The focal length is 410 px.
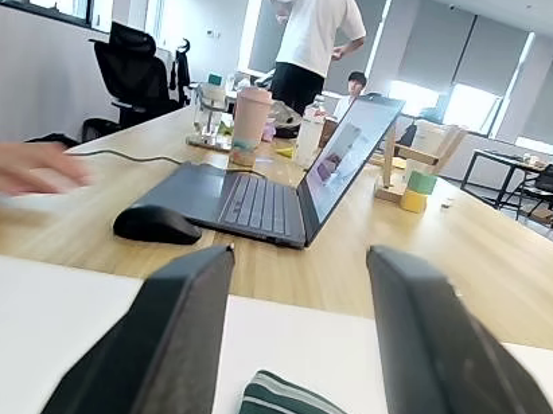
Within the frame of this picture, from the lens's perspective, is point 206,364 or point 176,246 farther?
point 176,246

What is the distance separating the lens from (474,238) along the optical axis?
0.776 meters

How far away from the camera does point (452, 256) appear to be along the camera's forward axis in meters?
0.639

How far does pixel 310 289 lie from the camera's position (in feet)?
1.395

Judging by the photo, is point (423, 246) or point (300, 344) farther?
point (423, 246)

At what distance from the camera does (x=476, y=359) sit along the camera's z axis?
60 millimetres

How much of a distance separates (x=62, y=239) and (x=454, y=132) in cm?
86.4

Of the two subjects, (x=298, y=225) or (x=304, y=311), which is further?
(x=298, y=225)

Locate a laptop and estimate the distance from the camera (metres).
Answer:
[277, 188], 0.755 metres

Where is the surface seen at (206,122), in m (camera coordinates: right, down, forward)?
(-0.181, -0.218, 1.067)

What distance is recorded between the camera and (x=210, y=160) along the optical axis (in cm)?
85.9

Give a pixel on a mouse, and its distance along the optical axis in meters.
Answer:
(158, 222), 0.444 meters

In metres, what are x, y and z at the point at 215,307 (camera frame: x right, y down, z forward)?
(-0.013, 0.022, 0.087)

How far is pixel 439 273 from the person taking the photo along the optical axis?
0.078 metres

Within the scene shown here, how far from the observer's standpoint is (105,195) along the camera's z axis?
542 millimetres

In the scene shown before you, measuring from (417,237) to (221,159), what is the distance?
43.8 centimetres

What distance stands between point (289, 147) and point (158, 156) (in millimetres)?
526

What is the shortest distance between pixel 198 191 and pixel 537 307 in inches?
19.50

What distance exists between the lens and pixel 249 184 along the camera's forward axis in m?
0.724
